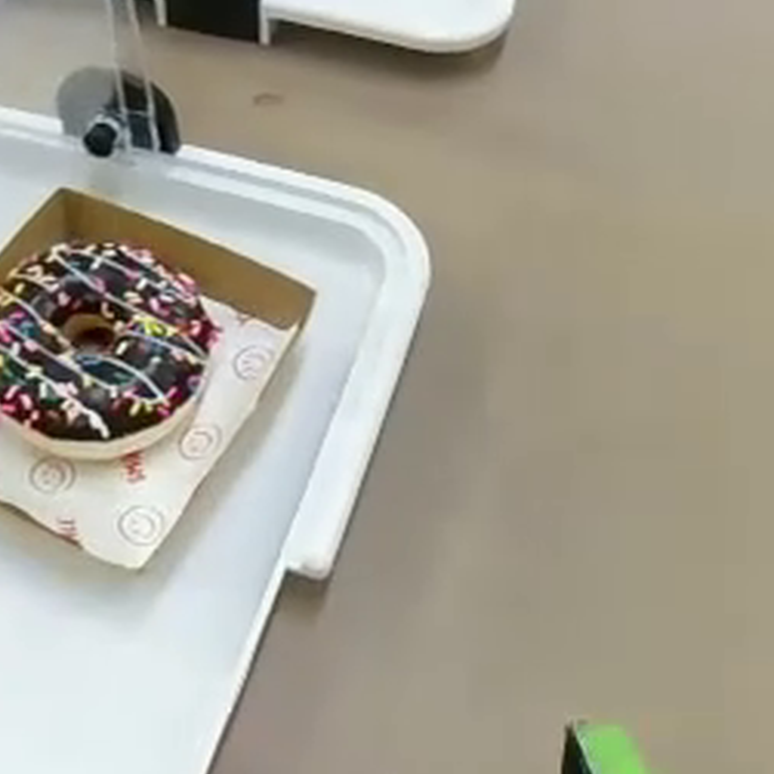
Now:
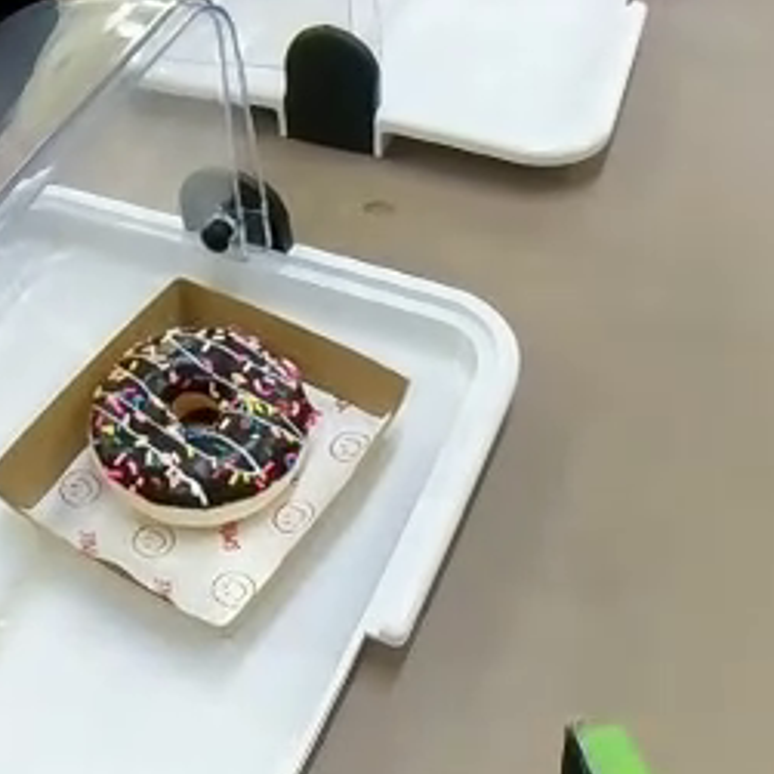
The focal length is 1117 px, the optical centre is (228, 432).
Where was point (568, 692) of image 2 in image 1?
[499, 616]
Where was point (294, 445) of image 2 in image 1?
[196, 367]
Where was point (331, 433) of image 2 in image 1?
[233, 349]
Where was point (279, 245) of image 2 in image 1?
[166, 147]
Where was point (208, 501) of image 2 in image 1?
[109, 433]
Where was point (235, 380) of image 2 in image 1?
[130, 299]
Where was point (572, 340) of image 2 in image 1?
[481, 238]
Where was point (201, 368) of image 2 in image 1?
[92, 287]
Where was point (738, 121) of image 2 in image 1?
[643, 2]
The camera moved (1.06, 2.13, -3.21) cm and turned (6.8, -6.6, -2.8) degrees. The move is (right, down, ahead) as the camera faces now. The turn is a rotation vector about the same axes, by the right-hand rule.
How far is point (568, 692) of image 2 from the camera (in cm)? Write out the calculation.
Same point in image 1: (499, 616)
Lens distortion: too large to triangulate
Depth by eye ≈ 42.3 cm
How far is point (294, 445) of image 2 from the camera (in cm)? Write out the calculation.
Same point in image 1: (196, 367)
Lens distortion: small
Corrected for the turn = (196, 367) rotated by (-6.8, 6.6, 2.8) degrees = (325, 501)
Disparity in y = 501 - 445 = 56 px
Pixels from centre = 501 - 432 = 69 px
Depth = (focal length * move down - pixels from centre * move ahead) / disparity = (1117 * 2.13 - 69 * (-3.21)) / 56 = (2379.21 - (-221.49)) / 56 = 2600.7 / 56 = 46.4 cm
